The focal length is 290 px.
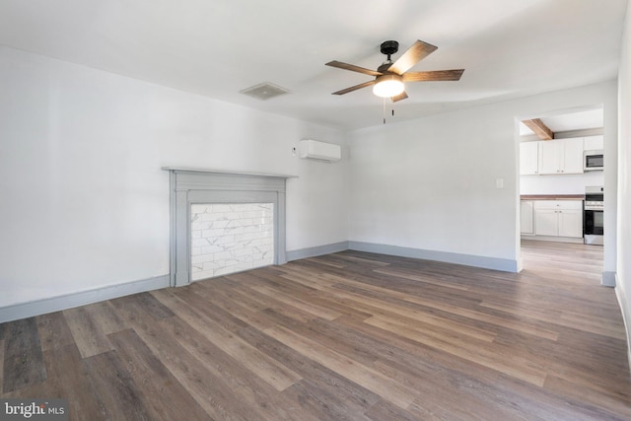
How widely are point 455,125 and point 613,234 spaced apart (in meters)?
2.38

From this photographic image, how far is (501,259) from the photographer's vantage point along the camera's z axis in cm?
418

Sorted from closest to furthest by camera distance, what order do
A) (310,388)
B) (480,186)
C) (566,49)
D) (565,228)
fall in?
(310,388) < (566,49) < (480,186) < (565,228)

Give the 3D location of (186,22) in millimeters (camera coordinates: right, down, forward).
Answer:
(-996, -1457, 2238)

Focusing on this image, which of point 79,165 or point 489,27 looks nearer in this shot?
point 489,27

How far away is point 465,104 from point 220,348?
440 cm

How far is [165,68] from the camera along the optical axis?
3.01 m

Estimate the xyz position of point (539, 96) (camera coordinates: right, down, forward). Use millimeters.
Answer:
(2970, -1515, 3830)

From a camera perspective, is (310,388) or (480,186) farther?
(480,186)

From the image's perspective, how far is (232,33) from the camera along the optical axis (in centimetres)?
239

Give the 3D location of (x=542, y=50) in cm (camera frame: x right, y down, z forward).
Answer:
(211, -149, 269)

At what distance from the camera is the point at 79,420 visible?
4.61 feet

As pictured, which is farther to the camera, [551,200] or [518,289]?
[551,200]

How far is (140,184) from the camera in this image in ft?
10.8

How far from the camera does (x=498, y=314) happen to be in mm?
2643

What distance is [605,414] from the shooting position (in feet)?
4.65

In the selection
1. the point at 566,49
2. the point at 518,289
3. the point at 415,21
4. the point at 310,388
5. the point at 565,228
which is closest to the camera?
the point at 310,388

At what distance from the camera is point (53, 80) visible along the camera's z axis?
2.76 m

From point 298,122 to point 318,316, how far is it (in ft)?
11.4

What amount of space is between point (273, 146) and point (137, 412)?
380 centimetres

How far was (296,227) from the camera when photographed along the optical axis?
5039 mm

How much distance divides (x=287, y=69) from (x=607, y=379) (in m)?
3.48

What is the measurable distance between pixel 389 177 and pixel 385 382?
4191 millimetres
